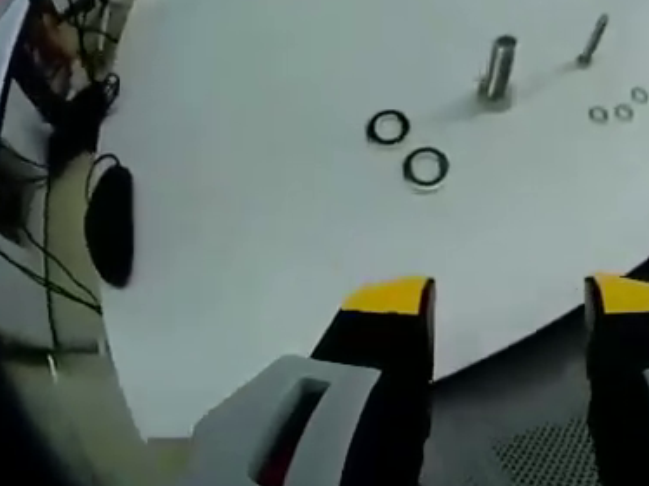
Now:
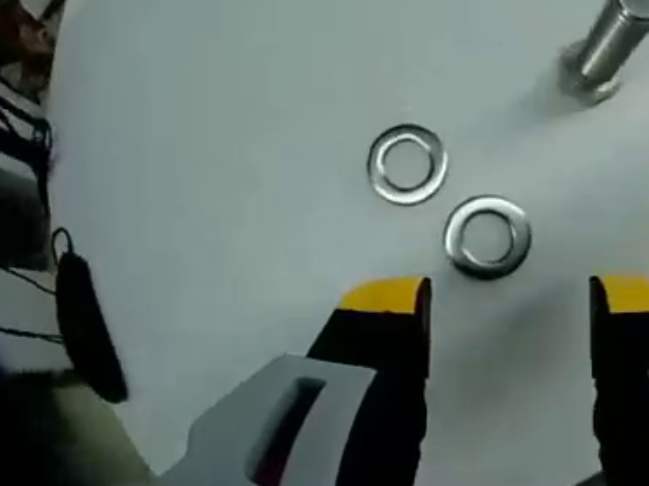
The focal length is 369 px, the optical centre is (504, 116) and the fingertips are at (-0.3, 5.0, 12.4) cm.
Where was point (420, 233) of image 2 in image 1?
[392, 163]
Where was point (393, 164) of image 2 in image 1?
[382, 128]
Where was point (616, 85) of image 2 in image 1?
[510, 99]
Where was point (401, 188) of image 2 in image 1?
[385, 140]
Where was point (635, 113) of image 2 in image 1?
[523, 117]
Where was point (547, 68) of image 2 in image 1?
[471, 86]
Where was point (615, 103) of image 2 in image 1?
[510, 110]
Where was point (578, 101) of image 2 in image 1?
[488, 107]
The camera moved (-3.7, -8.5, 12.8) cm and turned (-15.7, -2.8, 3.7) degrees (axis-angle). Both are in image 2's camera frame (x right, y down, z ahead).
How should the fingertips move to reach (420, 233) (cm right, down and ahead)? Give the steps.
Match in image 1: (392, 163)
Lens distortion: small
Corrected for the turn = (392, 163) rotated by (15.7, 2.8, -3.7) degrees = (411, 68)
Disparity in y = 68 - 233 = -165 px
Pixels from centre = 68 - 116 = -48 px
Depth = (focal length * move down - pixels from centre * move ahead) / disparity = (369 * (-8.5) - (-48) * 12.8) / (-165) = (-3136.5 - (-614.4)) / (-165) = -2522.1 / (-165) = 15.3 cm
Right of the camera: about -3.7 cm
Down from the camera: about 5.1 cm
From the fingertips = (right, down, depth) - fingertips = (-3.7, 5.1, 15.3) - (-0.3, 5.0, 12.4) = (-3.4, 0.1, 2.9) cm
Would closing now pinch that exact spot? no
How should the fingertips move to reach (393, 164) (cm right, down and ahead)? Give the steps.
Match in image 1: (382, 128)
Lens distortion: small
Corrected for the turn = (382, 128) rotated by (15.7, 2.8, -3.7) degrees = (397, 33)
Disparity in y = 33 - 164 = -131 px
Pixels from centre = 33 - 116 = -83 px
Depth = (focal length * move down - pixels from centre * move ahead) / disparity = (369 * (-8.5) - (-83) * 12.8) / (-131) = (-3136.5 - (-1062.4)) / (-131) = -2074.1 / (-131) = 15.8 cm
Right of the camera: about -5.0 cm
Down from the camera: about 2.1 cm
From the fingertips = (right, down, depth) - fingertips = (-5.0, 2.1, 15.8) - (-0.3, 5.0, 12.4) = (-4.7, -2.9, 3.4) cm
Would closing now pinch that exact spot? no
